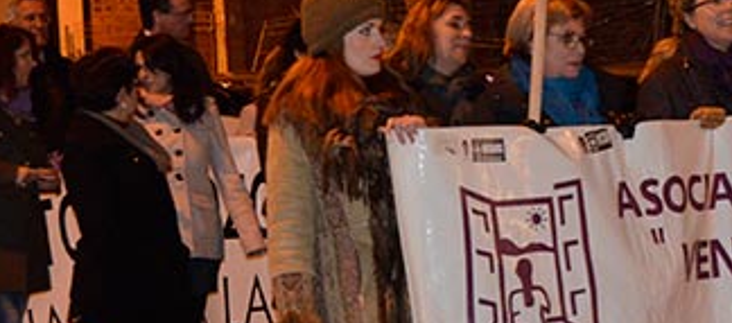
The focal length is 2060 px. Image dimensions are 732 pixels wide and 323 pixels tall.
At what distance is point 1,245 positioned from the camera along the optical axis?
31.2 ft

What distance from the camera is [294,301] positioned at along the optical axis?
5975mm

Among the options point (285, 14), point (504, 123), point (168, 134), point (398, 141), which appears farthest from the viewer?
point (285, 14)

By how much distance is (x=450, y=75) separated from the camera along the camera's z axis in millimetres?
8285

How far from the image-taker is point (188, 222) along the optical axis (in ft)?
30.6

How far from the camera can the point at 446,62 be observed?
824 centimetres

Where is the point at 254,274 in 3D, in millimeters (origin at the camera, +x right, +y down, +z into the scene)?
(-610, 617, 11277)

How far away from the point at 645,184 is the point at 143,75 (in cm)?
301

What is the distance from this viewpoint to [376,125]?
609 cm

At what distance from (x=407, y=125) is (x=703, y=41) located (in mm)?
1556

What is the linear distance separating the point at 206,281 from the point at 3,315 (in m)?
0.98

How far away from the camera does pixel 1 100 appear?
963cm

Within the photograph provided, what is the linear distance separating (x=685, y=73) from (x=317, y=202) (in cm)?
159

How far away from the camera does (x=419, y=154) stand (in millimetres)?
6010

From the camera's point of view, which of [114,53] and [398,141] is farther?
[114,53]

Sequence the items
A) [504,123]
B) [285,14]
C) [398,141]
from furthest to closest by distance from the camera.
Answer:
[285,14]
[504,123]
[398,141]

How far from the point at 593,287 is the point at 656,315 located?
0.31 meters

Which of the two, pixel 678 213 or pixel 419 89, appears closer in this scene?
pixel 678 213

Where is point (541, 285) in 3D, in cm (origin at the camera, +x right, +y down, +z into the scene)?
(52, 37, 615)

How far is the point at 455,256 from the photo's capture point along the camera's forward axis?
600 centimetres

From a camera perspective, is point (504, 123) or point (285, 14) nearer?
point (504, 123)

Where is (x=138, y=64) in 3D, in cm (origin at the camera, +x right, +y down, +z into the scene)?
(-96, -41, 882)

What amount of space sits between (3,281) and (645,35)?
11.9 metres
